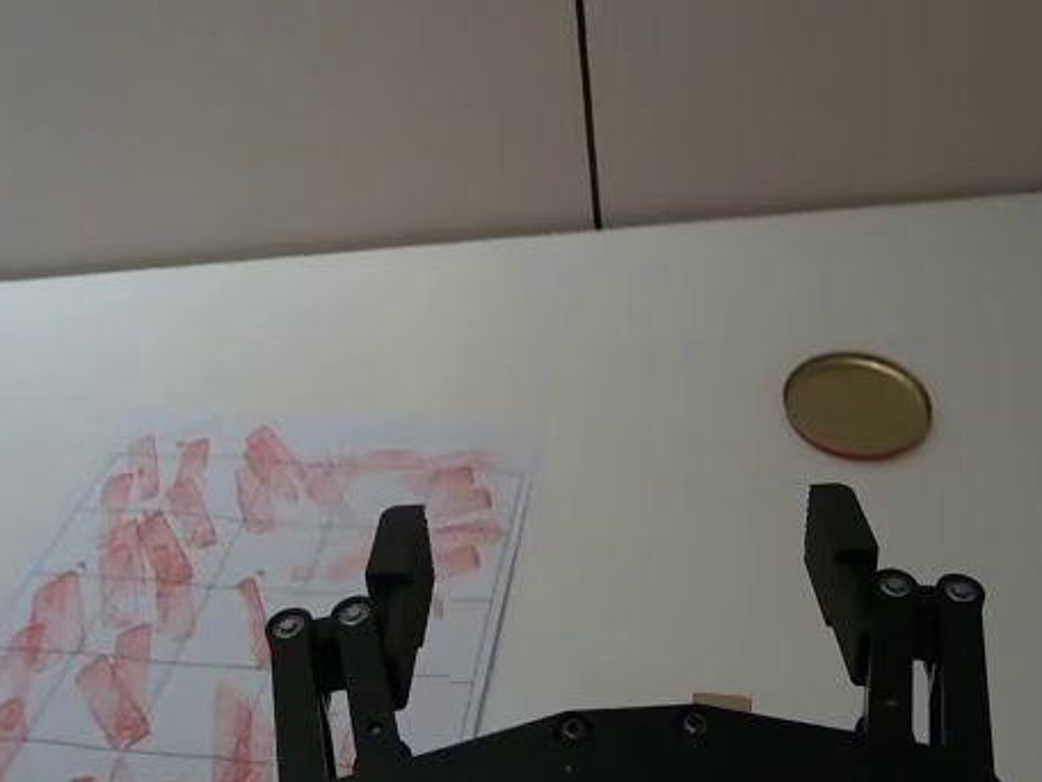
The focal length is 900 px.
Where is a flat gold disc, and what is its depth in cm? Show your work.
Location: (855, 405)
Endpoints: (784, 407), (931, 407)
Size in the image = 931 − 784 = 147 px
Real size ≈ 6.5 cm
Distance = focal length × real size / size in the image = 900 × 6.5 / 147 = 39.8 cm
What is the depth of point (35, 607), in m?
0.35
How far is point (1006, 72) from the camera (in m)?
0.49
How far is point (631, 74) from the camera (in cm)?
48.4
